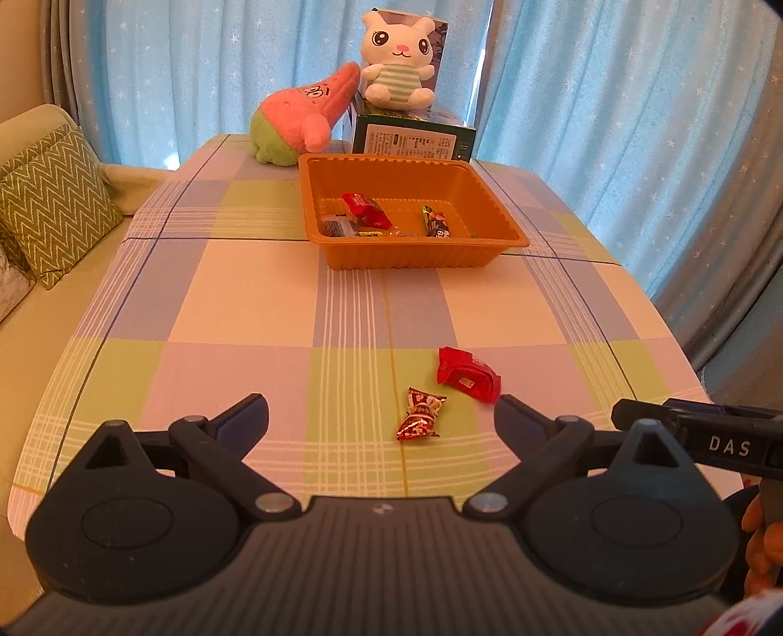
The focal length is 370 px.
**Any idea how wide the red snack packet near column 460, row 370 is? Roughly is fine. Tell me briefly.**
It measures about 3 cm.

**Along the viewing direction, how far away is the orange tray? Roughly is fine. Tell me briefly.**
Roughly 54 cm from the viewpoint.

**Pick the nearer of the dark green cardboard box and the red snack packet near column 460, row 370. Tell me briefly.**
the red snack packet

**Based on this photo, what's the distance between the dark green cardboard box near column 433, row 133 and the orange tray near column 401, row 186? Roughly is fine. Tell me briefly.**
My estimate is 11 cm.

